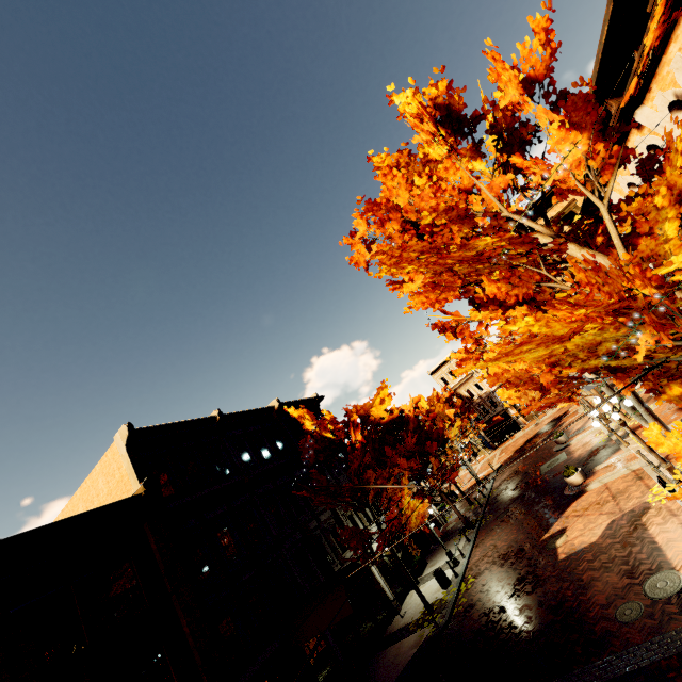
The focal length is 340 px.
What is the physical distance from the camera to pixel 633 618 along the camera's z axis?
847 centimetres

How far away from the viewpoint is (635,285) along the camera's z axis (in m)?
3.80

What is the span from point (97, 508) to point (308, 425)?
9655 mm

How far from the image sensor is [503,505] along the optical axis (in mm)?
23547

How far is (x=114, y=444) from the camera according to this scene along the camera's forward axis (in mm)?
15773

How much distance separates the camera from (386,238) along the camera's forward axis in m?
16.0

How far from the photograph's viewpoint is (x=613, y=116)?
7754 mm

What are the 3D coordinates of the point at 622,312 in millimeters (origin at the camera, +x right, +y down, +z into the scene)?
(3163, -317, 3826)

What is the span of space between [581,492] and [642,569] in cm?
771

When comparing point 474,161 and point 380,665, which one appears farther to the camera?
point 380,665

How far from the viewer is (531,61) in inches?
163

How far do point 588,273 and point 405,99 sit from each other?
13.7 ft

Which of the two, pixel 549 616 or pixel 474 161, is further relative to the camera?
pixel 549 616

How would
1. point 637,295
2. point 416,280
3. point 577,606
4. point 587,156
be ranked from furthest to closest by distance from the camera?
1. point 577,606
2. point 416,280
3. point 587,156
4. point 637,295

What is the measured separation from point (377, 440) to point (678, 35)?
16.5 metres

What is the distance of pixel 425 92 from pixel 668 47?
4.70 m

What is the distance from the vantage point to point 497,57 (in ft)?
12.7

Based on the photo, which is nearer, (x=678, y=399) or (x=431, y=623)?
(x=678, y=399)

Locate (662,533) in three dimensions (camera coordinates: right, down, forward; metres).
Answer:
(9.83, 5.89, 10.44)

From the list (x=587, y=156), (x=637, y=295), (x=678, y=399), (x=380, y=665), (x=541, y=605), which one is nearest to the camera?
(x=637, y=295)

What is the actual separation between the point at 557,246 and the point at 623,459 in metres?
17.7

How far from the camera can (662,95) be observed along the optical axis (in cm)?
683

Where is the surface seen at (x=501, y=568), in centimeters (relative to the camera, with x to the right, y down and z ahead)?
(736, 1044, 1564)
